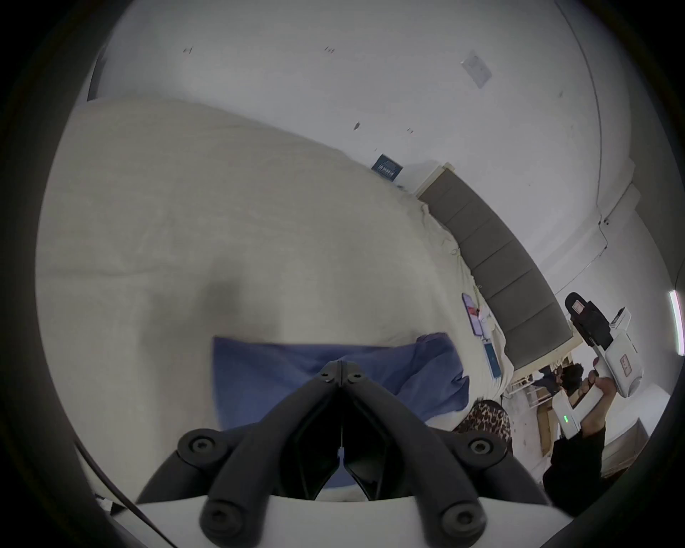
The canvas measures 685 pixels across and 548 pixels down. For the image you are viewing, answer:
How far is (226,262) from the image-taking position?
0.822 ft

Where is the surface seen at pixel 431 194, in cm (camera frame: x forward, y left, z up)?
(109.7, -53.8, 48.6)

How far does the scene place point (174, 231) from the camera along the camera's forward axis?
0.723ft

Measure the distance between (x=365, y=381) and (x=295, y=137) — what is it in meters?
0.956

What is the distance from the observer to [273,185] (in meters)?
0.412

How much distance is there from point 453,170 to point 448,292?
918 millimetres

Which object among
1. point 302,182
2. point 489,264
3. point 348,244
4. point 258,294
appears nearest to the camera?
point 258,294

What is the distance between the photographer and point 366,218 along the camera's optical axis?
56.6 cm

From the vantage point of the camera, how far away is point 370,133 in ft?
2.980

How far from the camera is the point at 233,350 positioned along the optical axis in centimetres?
19.4

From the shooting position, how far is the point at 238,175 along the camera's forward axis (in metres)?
0.365

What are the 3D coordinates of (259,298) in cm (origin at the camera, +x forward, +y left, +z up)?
(25.3, 11.0, -3.2)

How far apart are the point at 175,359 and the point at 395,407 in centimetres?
21.5

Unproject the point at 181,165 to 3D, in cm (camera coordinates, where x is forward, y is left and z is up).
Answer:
(28.4, 33.0, 22.4)

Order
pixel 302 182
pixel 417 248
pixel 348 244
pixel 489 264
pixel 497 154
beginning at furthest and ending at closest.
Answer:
1. pixel 497 154
2. pixel 489 264
3. pixel 417 248
4. pixel 302 182
5. pixel 348 244

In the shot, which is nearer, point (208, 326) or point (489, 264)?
point (208, 326)

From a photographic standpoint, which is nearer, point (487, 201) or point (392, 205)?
point (392, 205)

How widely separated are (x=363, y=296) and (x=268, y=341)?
19.6cm

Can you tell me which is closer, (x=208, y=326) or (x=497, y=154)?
(x=208, y=326)

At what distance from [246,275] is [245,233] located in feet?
0.264

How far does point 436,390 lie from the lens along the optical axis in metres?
0.252

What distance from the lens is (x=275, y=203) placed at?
37.8 cm

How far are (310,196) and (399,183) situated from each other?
3.102ft
